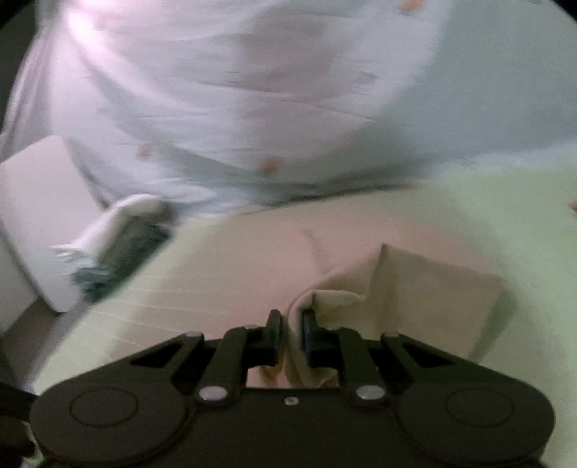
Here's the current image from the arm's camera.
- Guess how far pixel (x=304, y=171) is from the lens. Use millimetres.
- 570 millimetres
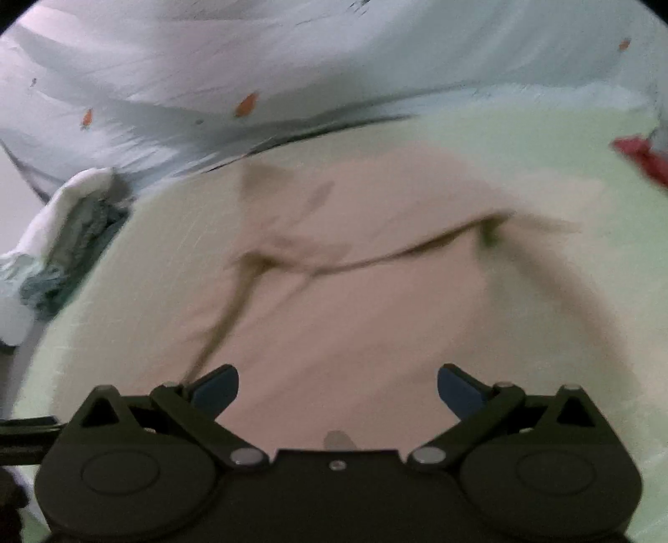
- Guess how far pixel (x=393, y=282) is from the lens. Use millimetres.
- 250 millimetres
